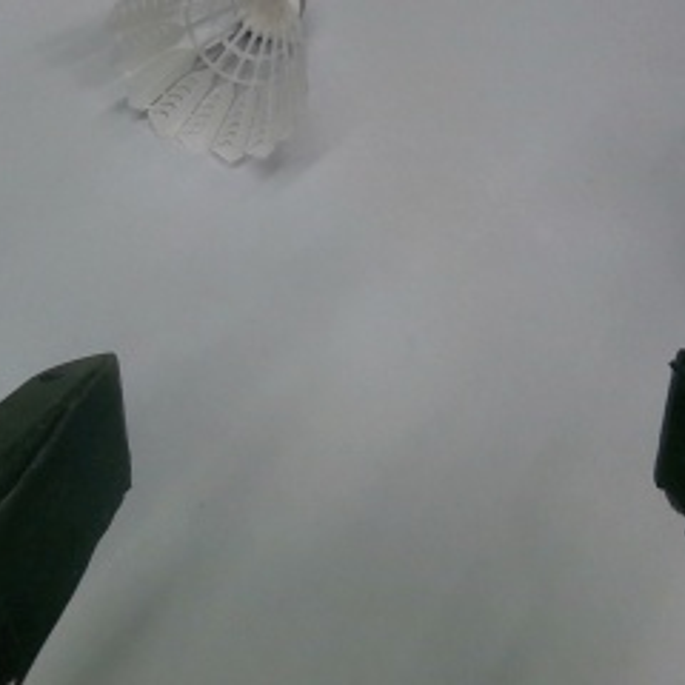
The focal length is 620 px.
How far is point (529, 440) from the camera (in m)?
0.200
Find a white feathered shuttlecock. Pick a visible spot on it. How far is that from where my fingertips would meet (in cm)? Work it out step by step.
Where the fingertips would meet: pixel (384, 383), depth: about 11.4 cm
White feathered shuttlecock: pixel (215, 49), depth: about 22.7 cm
Ahead = object depth - fingertip depth = 22.7 - 11.4 = 11.3 cm
Right of the fingertips: about -5.2 cm
Down from the fingertips: about -11.5 cm
Straight-line distance = sqrt(ahead^2 + right^2 + down^2) = sqrt(11.3^2 + (-5.2)^2 + (-11.5)^2) = 16.9 cm
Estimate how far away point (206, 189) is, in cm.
20.4
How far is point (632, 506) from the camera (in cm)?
20.1
